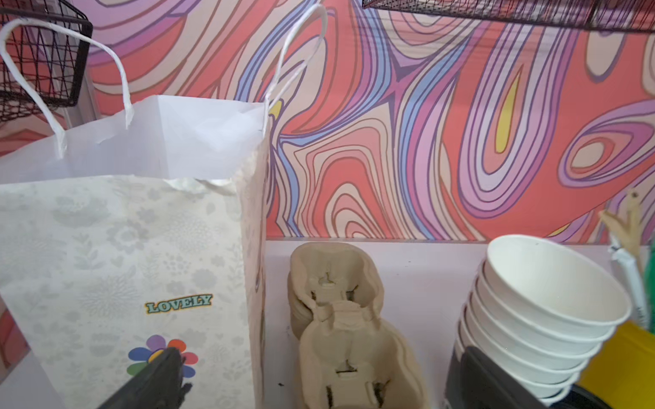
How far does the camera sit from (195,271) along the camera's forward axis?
0.464 ft

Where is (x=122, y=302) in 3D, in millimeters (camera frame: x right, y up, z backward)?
(-102, -46, -139)

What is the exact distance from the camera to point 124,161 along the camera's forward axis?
215mm

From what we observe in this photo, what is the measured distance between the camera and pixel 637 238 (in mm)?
283

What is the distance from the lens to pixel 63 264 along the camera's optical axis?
0.405 ft

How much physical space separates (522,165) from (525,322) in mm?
504

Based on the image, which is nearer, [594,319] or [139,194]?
[139,194]

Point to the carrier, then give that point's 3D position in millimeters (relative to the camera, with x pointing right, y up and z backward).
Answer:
(352, 349), at (24, -135, -284)

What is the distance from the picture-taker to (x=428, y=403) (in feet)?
0.75

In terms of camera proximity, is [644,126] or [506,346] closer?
[506,346]

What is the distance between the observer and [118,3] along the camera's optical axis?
0.41 metres

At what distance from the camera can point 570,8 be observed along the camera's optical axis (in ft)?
1.58

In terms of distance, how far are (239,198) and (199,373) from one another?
11.4 cm

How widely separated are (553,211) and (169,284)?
0.77 metres

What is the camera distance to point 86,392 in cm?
15.8

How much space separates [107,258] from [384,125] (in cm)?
48.6

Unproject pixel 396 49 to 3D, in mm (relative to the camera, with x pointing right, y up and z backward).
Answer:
(116, 247, -487)

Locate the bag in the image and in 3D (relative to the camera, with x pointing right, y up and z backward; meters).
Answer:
(109, 261), at (-0.101, -0.025, -0.129)

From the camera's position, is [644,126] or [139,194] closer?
[139,194]
